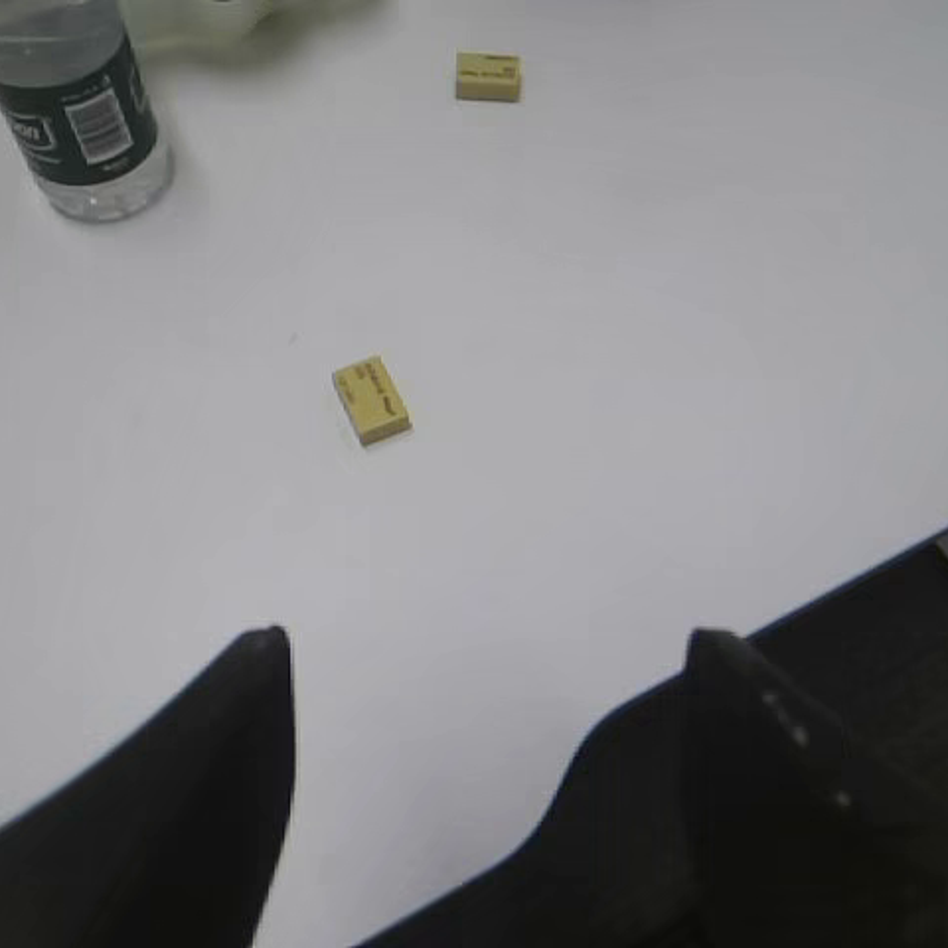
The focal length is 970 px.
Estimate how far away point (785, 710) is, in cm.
9.6
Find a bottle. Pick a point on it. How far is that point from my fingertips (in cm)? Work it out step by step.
Where the fingertips would meet: pixel (480, 695), depth ≈ 12.0 cm
Bottle: pixel (56, 60), depth ≈ 37.1 cm
Ahead = object depth - fingertip depth = 37.1 - 12.0 = 25.1 cm
Right of the fingertips ≈ -15.6 cm
Down from the fingertips ≈ -17.6 cm
Straight-line distance = √(ahead² + right² + down²) = √(25.1² + (-15.6)² + (-17.6)²) = 34.4 cm
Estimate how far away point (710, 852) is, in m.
0.106
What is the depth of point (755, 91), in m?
0.492
